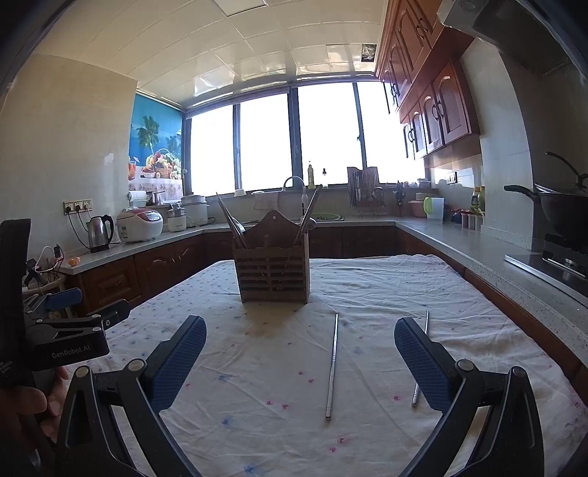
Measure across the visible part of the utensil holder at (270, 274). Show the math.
Physical size: about 15.0 cm
Opposite edges: (236, 272), (309, 268)
Size in pixels = sqrt((309 - 236)^2 + (272 - 268)^2) = 73 px
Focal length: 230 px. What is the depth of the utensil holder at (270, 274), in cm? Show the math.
Distance = focal length * physical size / size in pixels = 230 * 15.0 / 73 = 47.3 cm
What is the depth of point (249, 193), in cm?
223.3
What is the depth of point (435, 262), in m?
0.61
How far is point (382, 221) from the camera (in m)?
1.40
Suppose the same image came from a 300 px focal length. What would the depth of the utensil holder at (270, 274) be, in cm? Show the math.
Distance = focal length * physical size / size in pixels = 300 * 15.0 / 73 = 61.6 cm
